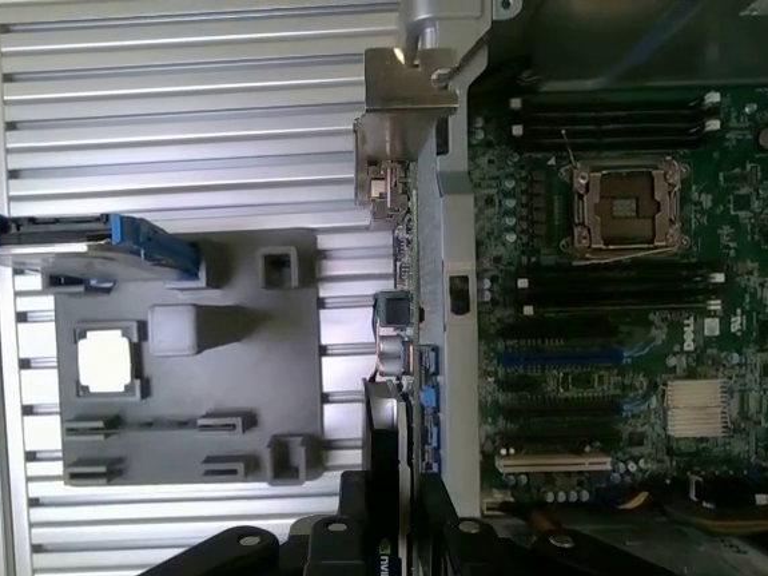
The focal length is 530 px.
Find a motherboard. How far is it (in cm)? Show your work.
Position in the image: (628, 207)
Opposite edges: (624, 92), (630, 498)
Span in pixels = sqrt((630 - 624)^2 + (498 - 92)^2) = 406 px
Physical span: about 31.0 cm
Distance from the camera = focal length * physical span / span in pixels = 530 * 31.0 / 406 = 40.5 cm
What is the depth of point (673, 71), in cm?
38.0
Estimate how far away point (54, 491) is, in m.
0.445
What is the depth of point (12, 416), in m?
0.443
